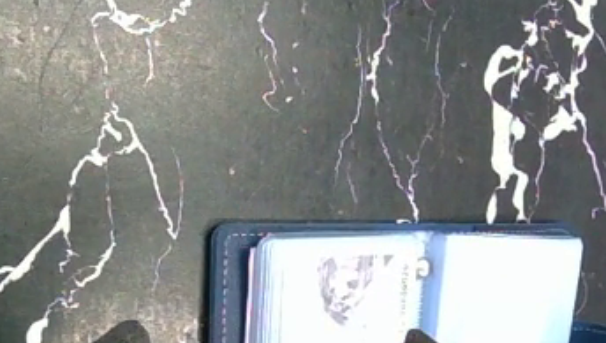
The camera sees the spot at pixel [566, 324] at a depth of 28.1 centimeters.
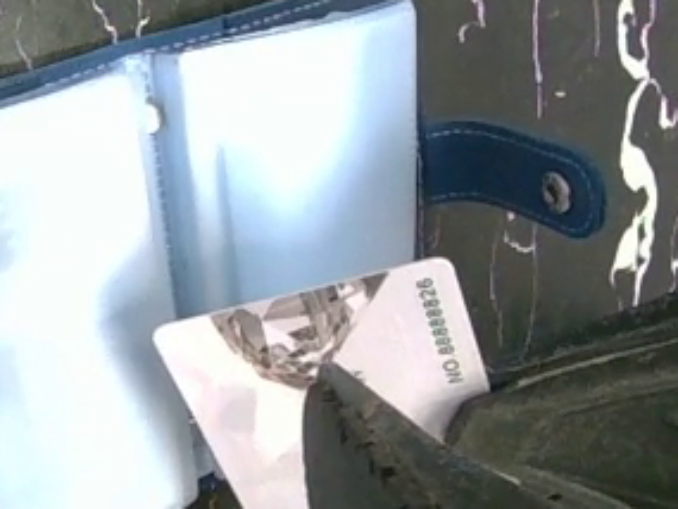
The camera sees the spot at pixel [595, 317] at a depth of 35.1 centimeters.
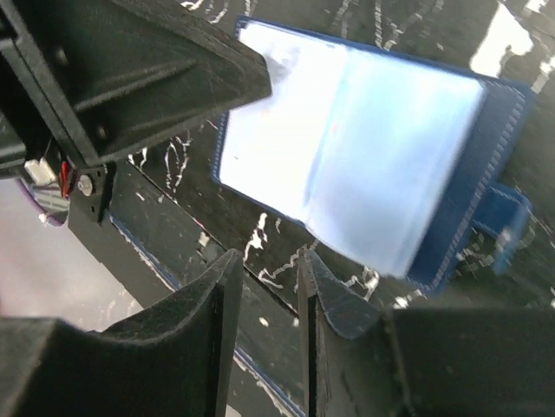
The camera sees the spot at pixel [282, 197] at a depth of 22.0 centimeters.
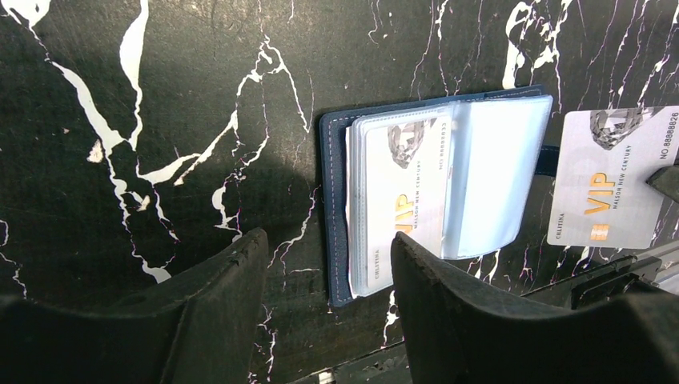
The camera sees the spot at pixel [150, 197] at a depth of 12.9 centimeters.
